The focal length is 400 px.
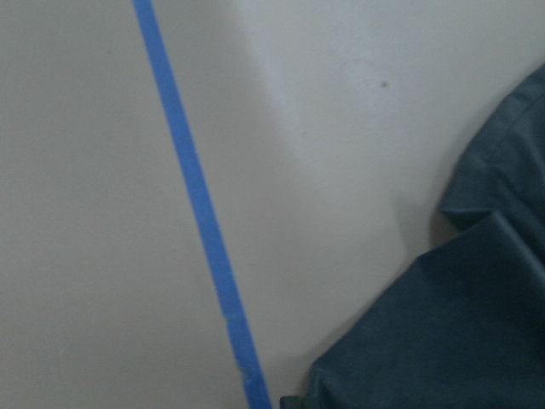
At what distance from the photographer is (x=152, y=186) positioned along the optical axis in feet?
0.65

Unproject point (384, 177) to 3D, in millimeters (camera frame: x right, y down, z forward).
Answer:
(61, -16, 216)

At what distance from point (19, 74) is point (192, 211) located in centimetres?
11.5

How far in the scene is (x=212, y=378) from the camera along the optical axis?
0.18 meters

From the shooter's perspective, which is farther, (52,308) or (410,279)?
(410,279)

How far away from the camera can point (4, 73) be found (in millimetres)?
202

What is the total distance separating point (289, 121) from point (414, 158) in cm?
7.3

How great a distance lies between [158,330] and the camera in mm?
179

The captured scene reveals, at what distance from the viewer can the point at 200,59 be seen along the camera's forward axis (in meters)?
0.22

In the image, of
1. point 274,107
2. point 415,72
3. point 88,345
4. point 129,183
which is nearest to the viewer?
point 88,345

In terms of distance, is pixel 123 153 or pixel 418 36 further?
pixel 418 36

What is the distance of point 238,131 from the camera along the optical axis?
211 millimetres

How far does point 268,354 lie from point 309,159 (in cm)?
10.0

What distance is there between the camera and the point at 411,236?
8.25 inches

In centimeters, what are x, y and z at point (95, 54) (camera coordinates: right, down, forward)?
(-9.5, -8.1, 21.2)

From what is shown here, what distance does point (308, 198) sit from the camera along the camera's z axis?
0.678 feet

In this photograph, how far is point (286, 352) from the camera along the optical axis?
184 mm

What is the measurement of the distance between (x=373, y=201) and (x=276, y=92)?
0.08 m

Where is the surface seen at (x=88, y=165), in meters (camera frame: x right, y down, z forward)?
(-0.091, -0.020, 0.195)

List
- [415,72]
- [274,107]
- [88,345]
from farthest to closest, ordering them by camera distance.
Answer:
[415,72]
[274,107]
[88,345]

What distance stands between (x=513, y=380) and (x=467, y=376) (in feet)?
0.08

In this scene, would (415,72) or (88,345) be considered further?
(415,72)

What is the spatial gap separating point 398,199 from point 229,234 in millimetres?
93
